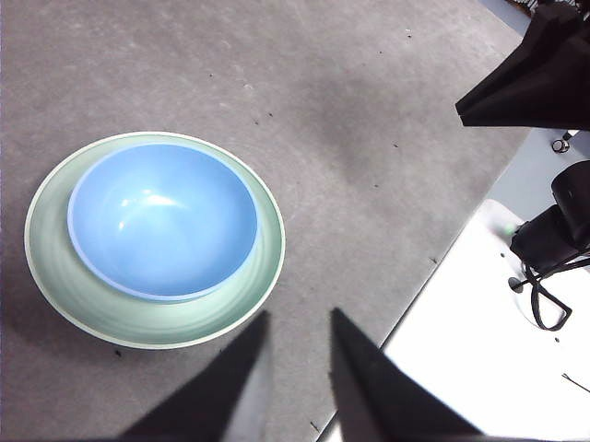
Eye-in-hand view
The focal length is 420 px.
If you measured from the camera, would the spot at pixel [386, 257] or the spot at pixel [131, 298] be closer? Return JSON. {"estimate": "spot at pixel [131, 298]"}
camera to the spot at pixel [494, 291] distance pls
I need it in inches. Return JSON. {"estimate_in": 18.5}
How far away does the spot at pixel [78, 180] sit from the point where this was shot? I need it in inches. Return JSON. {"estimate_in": 12.3}
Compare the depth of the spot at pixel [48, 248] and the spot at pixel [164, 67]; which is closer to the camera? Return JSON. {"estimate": "spot at pixel [48, 248]"}
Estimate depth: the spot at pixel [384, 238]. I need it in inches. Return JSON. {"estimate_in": 17.8}
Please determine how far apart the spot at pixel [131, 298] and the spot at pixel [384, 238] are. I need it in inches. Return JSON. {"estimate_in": 10.3}
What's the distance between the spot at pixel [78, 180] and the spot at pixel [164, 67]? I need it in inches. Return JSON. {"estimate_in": 8.4}
